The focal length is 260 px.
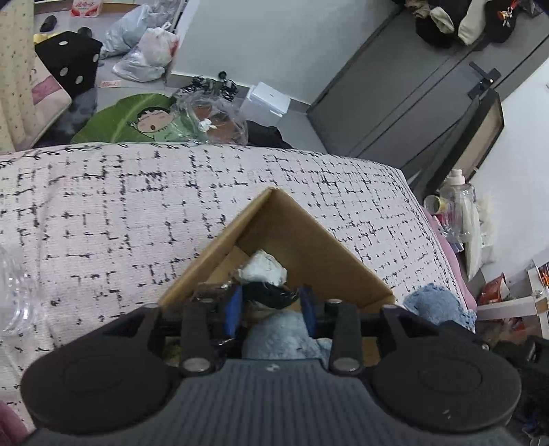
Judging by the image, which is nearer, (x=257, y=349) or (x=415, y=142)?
(x=257, y=349)

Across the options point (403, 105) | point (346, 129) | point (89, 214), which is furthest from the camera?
point (346, 129)

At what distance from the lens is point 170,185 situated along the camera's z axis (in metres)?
0.253

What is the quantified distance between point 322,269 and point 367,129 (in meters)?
1.206

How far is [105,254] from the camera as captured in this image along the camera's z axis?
0.192 metres

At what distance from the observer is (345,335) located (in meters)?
0.074

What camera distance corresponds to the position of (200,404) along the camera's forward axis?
45 millimetres

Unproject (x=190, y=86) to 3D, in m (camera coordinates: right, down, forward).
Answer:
(-0.343, -0.604, 0.928)

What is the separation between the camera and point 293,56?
109.9cm

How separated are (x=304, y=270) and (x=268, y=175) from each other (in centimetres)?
14.6

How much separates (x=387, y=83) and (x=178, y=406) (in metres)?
1.407

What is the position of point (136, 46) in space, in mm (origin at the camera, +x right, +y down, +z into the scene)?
(-629, -853, 837)

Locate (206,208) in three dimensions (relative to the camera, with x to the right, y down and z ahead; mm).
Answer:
(-69, -22, 268)

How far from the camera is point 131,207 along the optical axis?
22.2 centimetres

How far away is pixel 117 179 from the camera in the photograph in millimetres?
222

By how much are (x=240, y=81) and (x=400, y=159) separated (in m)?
0.885

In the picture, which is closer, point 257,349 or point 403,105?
point 257,349

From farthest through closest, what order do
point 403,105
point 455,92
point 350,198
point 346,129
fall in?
1. point 346,129
2. point 403,105
3. point 455,92
4. point 350,198

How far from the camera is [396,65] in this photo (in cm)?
98.2

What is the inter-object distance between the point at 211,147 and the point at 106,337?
0.278m

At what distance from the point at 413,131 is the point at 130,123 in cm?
120.3

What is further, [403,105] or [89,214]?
[403,105]

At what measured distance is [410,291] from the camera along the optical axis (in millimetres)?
380
